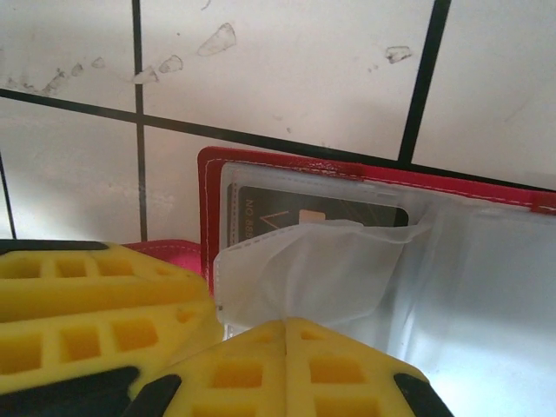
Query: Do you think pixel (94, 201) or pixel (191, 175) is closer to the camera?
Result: pixel (191, 175)
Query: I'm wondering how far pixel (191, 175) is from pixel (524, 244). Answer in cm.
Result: 10.9
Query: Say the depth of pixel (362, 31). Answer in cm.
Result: 9.3
